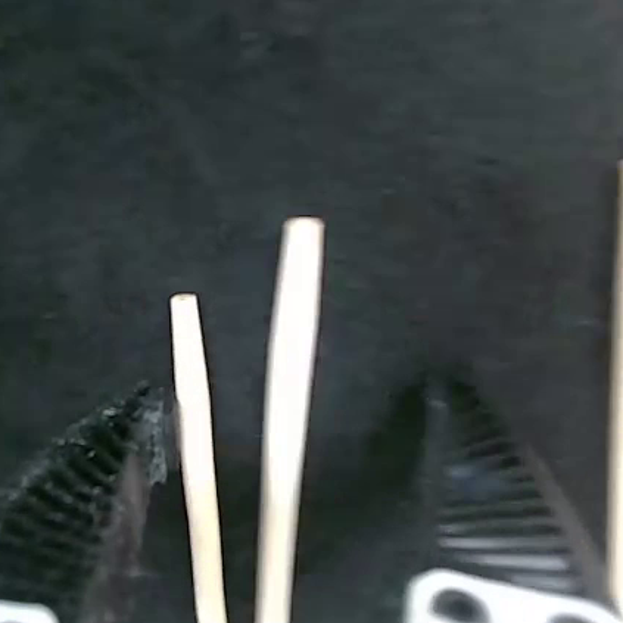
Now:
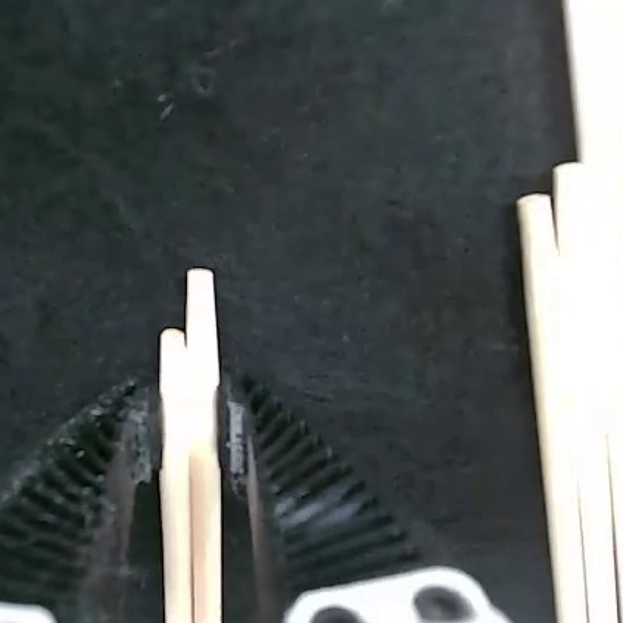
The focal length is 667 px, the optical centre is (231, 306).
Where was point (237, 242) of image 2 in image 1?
[317, 199]
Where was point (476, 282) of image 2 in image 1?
[567, 251]
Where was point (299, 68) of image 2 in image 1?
[401, 9]
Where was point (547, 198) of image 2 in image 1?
out of view
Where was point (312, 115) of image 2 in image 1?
[410, 62]
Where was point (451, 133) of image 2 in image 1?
[558, 88]
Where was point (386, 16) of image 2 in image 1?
out of view
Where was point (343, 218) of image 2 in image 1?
[432, 177]
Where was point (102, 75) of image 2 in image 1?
[186, 9]
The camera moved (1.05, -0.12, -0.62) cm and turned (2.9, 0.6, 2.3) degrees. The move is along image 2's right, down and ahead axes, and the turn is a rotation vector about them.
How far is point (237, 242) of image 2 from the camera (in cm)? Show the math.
In image 1: (317, 199)
Lens distortion: small
With the camera's turn undone = (317, 199) rotated by (-2.9, -0.6, -2.3) degrees = (306, 230)
Shift in x = 306 − 237 = 69 px
Pixels from centre = 306 − 231 = 75 px
Depth = (focal length × move right − pixels from centre × move ahead) / shift = (667 × 1.05 − 75 × (-0.62)) / 69 = (700.35 − (-46.5)) / 69 = 746.85 / 69 = 10.8 cm
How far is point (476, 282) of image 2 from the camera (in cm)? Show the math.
In image 1: (567, 251)
Lens distortion: small
With the camera's turn undone = (567, 251) rotated by (-2.9, -0.6, -2.3) degrees = (555, 272)
Shift in x = 555 − 476 = 79 px
Pixels from centre = 555 − 231 = 324 px
Depth = (focal length × move right − pixels from centre × move ahead) / shift = (667 × 1.05 − 324 × (-0.62)) / 79 = (700.35 − (-200.88)) / 79 = 901.23 / 79 = 11.4 cm
